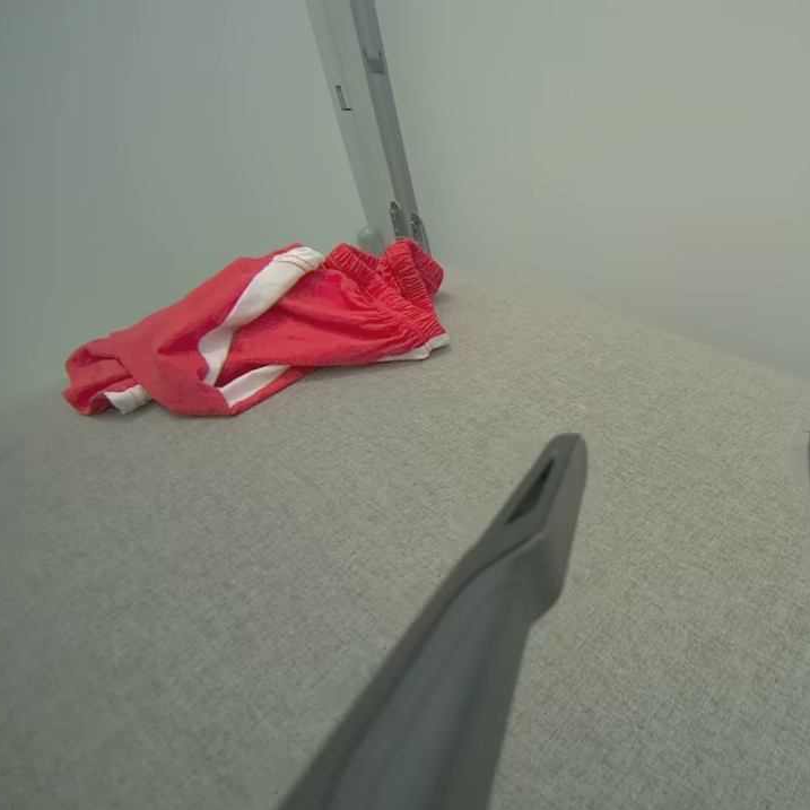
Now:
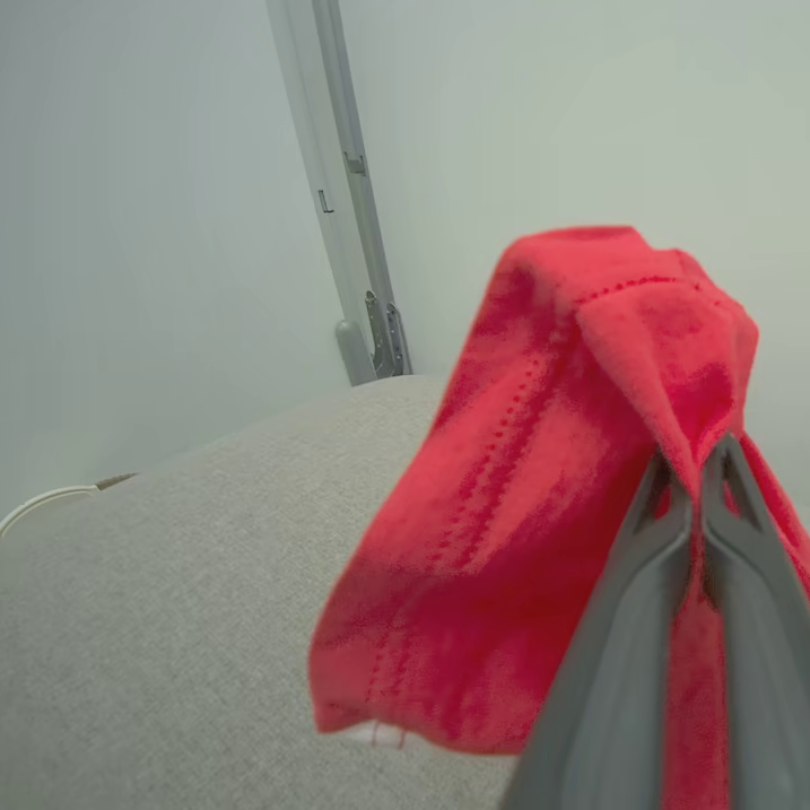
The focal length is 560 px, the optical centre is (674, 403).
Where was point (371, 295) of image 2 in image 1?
[395, 206]
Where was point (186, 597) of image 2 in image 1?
[183, 438]
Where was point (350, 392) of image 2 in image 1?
hidden
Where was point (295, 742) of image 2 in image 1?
[278, 564]
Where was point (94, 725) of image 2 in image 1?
[80, 547]
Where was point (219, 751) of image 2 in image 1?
[201, 571]
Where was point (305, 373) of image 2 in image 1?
hidden
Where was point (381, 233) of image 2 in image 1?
[402, 137]
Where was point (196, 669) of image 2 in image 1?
[185, 499]
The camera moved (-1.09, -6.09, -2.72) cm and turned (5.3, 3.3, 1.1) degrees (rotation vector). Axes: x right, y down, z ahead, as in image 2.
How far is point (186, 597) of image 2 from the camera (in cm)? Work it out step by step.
In image 1: (183, 438)
Lens distortion: too large to triangulate
Estimated depth ≈ 31.9 cm
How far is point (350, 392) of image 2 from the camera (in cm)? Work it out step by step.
In image 1: hidden, so can't triangulate
Estimated depth ≈ 55.5 cm
